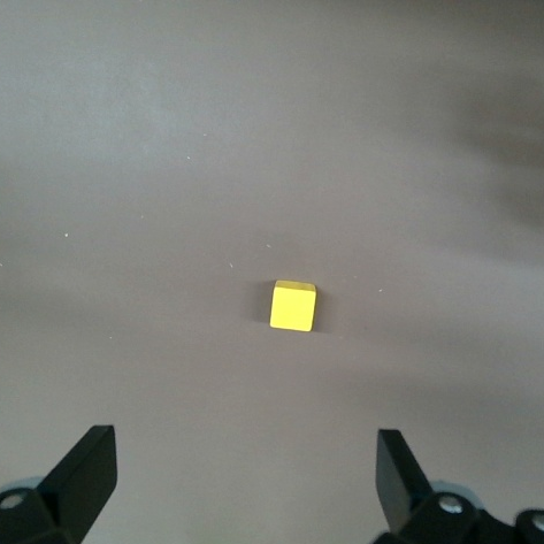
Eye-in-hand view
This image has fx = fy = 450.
The camera sees the block at a depth of 0.53 m.
In this image, the block sits on the gripper's right.
